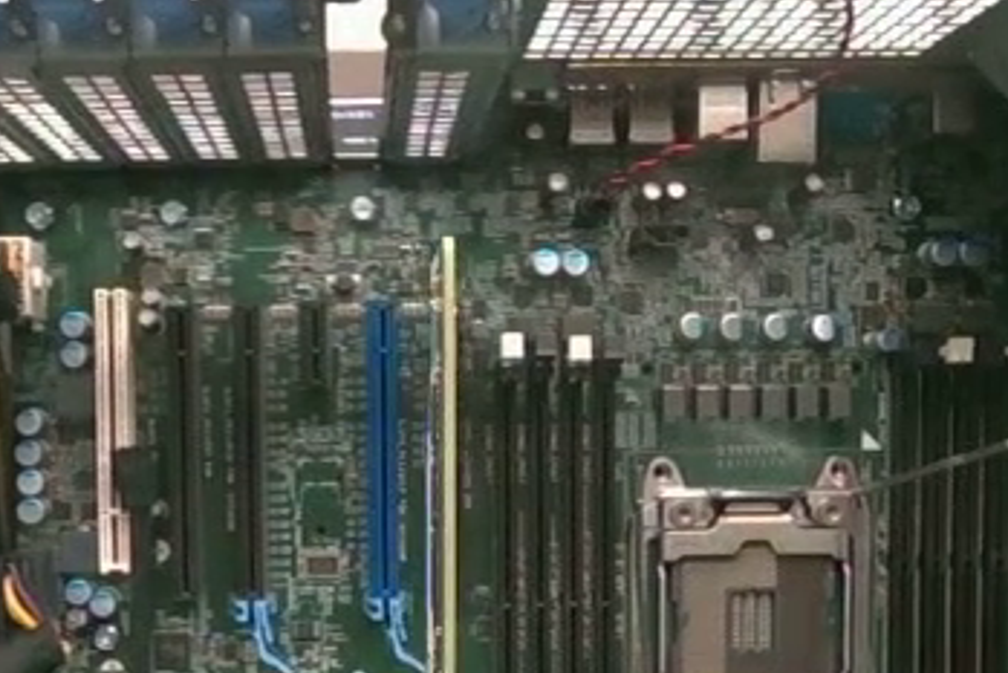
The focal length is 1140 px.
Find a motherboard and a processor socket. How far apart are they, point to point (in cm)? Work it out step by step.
Motherboard: pixel (581, 489), depth ≈ 35.7 cm
Processor socket: pixel (746, 634), depth ≈ 35.8 cm
Difference across the image ≈ 6.9 cm
Depth difference = 35.8 - 35.7 = 0.1 cm
Distance = √(difference across the image² + depth difference²) = √(6.9² + 0.1²) = 6.9 cm
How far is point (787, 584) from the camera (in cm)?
35.8
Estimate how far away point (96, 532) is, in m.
0.354
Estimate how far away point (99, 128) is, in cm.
30.4
